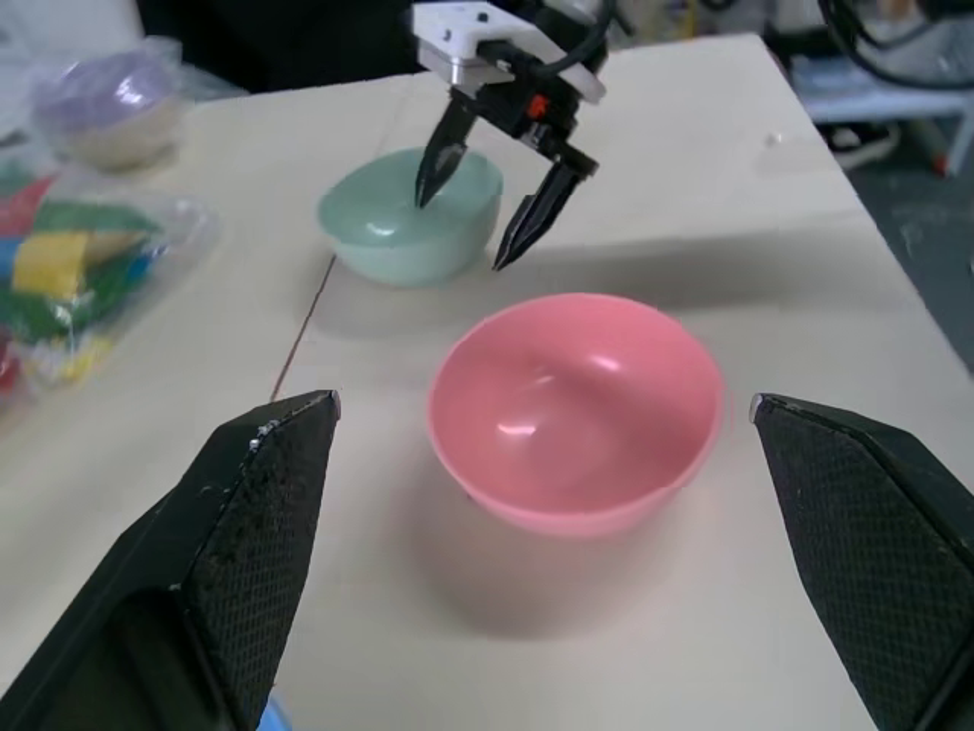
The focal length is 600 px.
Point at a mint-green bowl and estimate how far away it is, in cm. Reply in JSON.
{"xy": [381, 213], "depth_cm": 42.6}
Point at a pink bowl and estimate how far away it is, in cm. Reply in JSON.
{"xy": [576, 407], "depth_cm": 30.6}
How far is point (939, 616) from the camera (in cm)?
6.1
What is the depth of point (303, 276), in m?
0.428
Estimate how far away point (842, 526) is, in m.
0.077
